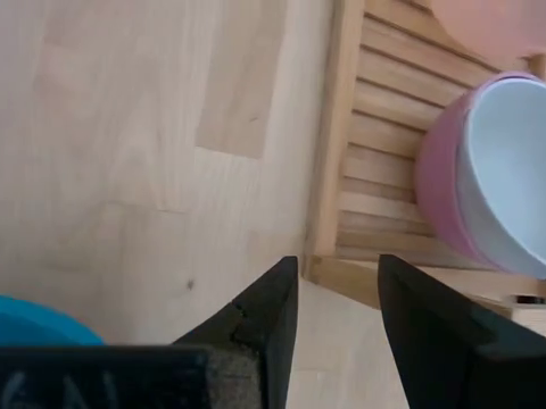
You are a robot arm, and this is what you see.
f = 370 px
- What distance is the spot at [182, 126] from the camera at in metres?
= 0.247
- How far is the spot at [182, 277] from me, looking through this camera in metres?
= 0.247
- does the spot at [110, 109] sit further than 0.14 meters away from the lens
(Y/N)
= Y
- Does the spot at [200, 238] appear deeper in the image than the spot at [403, 127]? (Y/N)
= N
- Let me know the depth of the spot at [302, 88]. Use metres.
= 0.277
- What's the camera depth reading for the spot at [447, 139] in metres?
= 0.245
- what's the real distance the spot at [302, 88] to the spot at [182, 277]
Use metres.
= 0.162
- Let me check the distance from the spot at [447, 139] to the spot at [200, 238]. Use metres.
= 0.182
